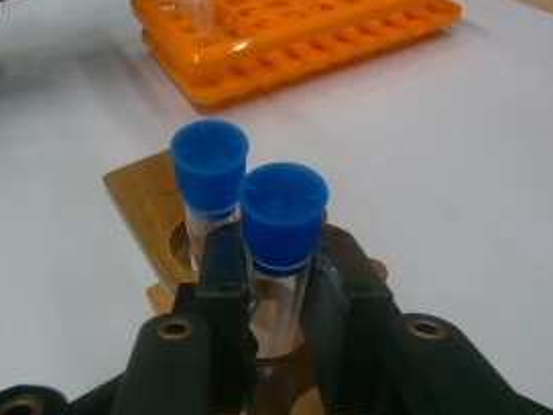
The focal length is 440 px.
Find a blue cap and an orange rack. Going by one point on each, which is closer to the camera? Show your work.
Blue cap: pixel (283, 190), depth: about 7.4 cm
Orange rack: pixel (277, 37), depth: about 29.1 cm
Compare the depths: 7.4 < 29.1
Closer to the camera: blue cap
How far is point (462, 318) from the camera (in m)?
0.200
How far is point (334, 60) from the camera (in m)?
0.326
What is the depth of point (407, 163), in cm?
26.9
